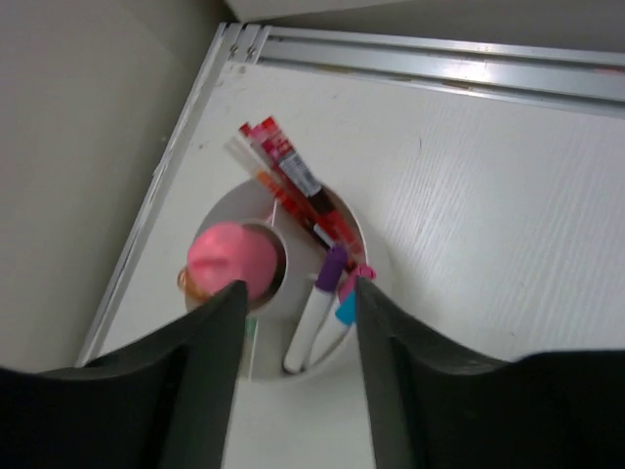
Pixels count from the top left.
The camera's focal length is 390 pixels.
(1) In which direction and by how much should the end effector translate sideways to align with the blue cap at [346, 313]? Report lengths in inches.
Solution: right by 0.9 inches
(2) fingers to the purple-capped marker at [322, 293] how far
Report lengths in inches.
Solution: 3.4 inches
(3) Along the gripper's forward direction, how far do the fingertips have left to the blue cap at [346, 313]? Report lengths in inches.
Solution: 1.2 inches
